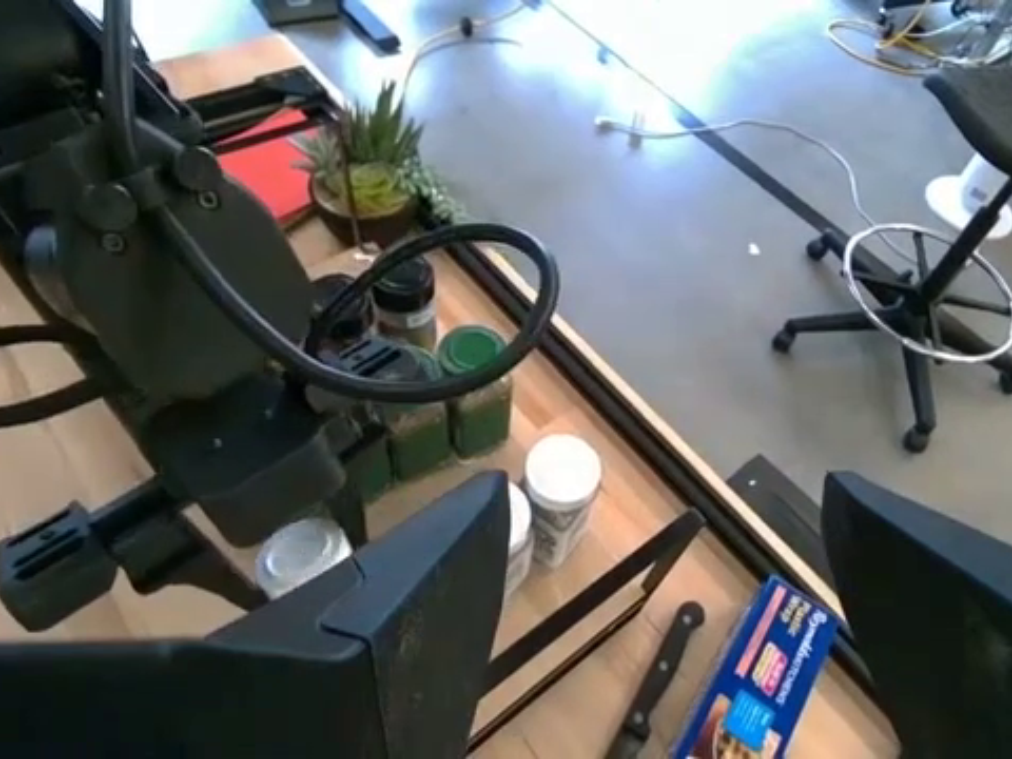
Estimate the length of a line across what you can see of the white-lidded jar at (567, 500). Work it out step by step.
True span ≈ 3.5 cm
Edges: (532, 500), (593, 500)
Apparent span = 593 - 532 = 61 px
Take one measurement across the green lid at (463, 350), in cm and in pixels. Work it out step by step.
True span ≈ 4.3 cm
Edges: (440, 362), (498, 333)
Apparent span = sqrt((498 - 440)^2 + (362 - 333)^2) = 65 px
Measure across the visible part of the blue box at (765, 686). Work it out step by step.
True span ≈ 5.9 cm
Edges: (718, 664), (802, 704)
Apparent span = sqrt((802 - 718)^2 + (704 - 664)^2) = 93 px
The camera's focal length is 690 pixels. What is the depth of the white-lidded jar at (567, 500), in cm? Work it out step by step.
Depth = focal length * true span / apparent span = 690 * 3.5 / 61 = 39.6 cm
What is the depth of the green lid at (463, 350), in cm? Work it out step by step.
Depth = focal length * true span / apparent span = 690 * 4.3 / 65 = 45.6 cm
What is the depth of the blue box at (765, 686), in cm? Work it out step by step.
Depth = focal length * true span / apparent span = 690 * 5.9 / 93 = 43.8 cm
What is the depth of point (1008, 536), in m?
1.551
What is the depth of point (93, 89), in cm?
22.8
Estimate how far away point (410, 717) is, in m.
0.067
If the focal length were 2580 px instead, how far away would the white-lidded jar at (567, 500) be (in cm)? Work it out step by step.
Depth = focal length * true span / apparent span = 2580 * 3.5 / 61 = 148.0 cm
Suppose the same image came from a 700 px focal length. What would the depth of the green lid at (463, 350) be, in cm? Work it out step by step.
Depth = focal length * true span / apparent span = 700 * 4.3 / 65 = 46.3 cm
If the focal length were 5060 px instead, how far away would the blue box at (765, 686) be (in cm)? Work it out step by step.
Depth = focal length * true span / apparent span = 5060 * 5.9 / 93 = 321.0 cm
